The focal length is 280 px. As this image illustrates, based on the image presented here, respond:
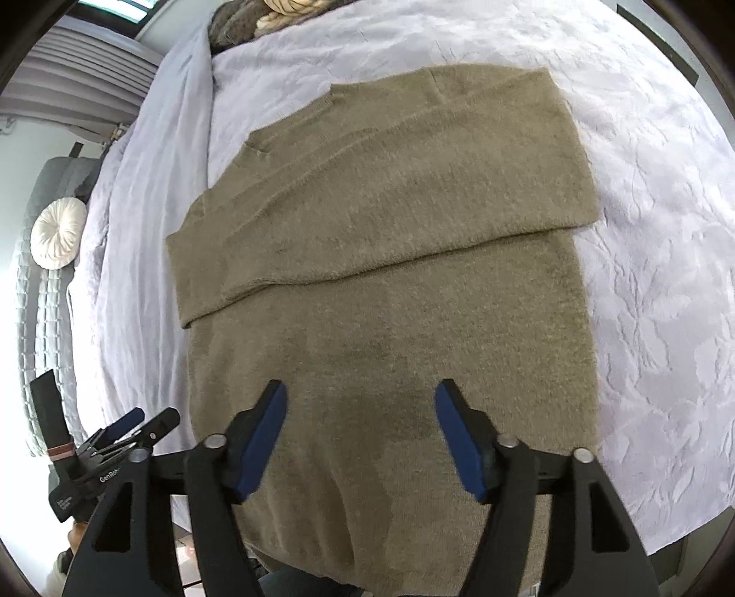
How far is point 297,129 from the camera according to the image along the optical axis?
0.268m

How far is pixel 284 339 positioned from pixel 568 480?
246mm

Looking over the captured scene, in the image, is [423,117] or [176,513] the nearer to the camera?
[423,117]

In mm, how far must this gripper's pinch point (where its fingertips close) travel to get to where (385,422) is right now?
91

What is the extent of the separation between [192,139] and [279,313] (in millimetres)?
398

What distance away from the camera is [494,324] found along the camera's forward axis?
17.6cm

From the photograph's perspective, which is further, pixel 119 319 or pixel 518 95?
pixel 119 319

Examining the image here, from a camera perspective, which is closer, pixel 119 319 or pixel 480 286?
pixel 480 286

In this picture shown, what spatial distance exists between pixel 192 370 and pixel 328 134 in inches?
13.15

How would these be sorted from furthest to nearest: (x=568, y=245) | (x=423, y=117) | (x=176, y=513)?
(x=176, y=513) > (x=423, y=117) > (x=568, y=245)

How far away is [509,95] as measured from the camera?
161 millimetres

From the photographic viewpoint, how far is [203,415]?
12.04 inches

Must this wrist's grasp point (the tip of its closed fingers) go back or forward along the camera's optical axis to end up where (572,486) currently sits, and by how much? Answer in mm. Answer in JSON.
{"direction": "back", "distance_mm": 79}

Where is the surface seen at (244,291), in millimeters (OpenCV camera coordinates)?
(-126, -24, 290)

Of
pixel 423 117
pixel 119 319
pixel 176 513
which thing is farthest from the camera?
pixel 119 319

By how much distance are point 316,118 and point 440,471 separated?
1.174 feet

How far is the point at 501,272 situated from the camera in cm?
17.6

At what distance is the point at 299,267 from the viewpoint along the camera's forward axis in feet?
0.849

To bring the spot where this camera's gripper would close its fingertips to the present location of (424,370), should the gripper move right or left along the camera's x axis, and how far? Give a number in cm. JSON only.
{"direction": "right", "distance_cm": 4.5}

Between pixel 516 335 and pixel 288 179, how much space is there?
26.2 centimetres

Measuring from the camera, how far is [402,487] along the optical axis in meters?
0.192

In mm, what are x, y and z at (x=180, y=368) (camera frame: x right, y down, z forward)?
(-260, 80, 346)

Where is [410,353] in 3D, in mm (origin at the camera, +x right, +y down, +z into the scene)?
(37, 29, 203)

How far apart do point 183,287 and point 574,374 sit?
449mm

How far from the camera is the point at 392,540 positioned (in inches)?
7.34

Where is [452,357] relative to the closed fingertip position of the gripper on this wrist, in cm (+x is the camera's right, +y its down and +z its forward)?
(6.3, -0.6, 5.9)

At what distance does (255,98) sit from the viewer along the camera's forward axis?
0.312m
